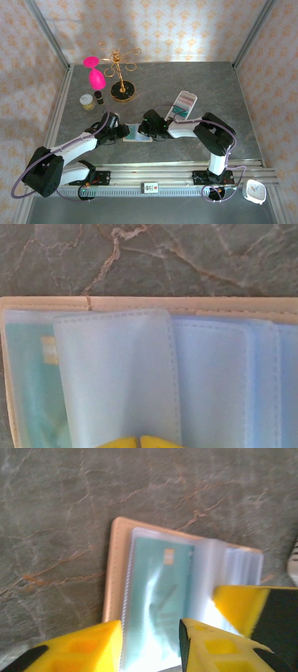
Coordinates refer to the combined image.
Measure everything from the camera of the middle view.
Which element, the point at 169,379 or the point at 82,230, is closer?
the point at 169,379

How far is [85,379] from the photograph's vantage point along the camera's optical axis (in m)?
0.10

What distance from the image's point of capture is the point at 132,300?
101 millimetres

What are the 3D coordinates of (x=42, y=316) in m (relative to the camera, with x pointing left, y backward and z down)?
(0.040, -0.119, -0.008)

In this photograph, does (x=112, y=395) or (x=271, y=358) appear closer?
(x=271, y=358)

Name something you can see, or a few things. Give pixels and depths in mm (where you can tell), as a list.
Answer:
- clear sleeve [115, 375]
- beige cover [201, 304]: 86 mm
- teal credit card [34, 393]: 132 mm

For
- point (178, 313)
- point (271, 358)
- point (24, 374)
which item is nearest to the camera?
point (271, 358)

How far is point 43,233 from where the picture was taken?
12.5cm

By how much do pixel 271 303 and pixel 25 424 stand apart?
4.55 inches

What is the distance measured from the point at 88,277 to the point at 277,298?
65mm

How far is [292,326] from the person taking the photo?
0.07m

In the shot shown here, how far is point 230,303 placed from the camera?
0.08 m

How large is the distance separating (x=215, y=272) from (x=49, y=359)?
2.83 inches

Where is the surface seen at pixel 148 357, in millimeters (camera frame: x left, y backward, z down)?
(0, -88, 6)

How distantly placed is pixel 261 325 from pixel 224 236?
2.4cm

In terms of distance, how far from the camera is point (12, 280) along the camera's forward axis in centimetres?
14.6

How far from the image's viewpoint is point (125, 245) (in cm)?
9.9

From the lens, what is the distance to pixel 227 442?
0.08 meters
